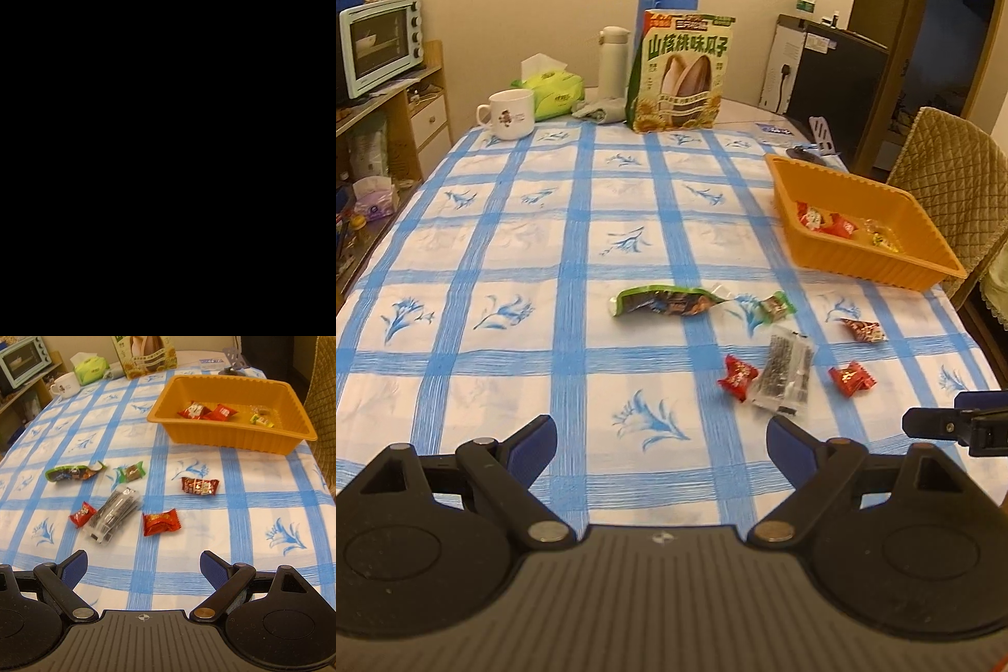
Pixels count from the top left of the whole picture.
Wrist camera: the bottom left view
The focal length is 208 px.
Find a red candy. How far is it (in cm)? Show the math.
Location: (160, 522)
Edge pixels: (143, 526), (179, 519)
Span in pixels = √((179 − 143)² + (526 − 519)²) = 37 px
Actual span ≈ 4.6 cm
Distance = focal length × actual span ÷ span in pixels = 208 × 4.6 ÷ 37 = 25.9 cm
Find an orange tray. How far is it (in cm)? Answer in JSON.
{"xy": [232, 438], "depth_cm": 30.2}
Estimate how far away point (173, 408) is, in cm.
38.3
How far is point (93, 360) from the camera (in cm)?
68.4
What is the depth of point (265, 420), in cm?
33.2
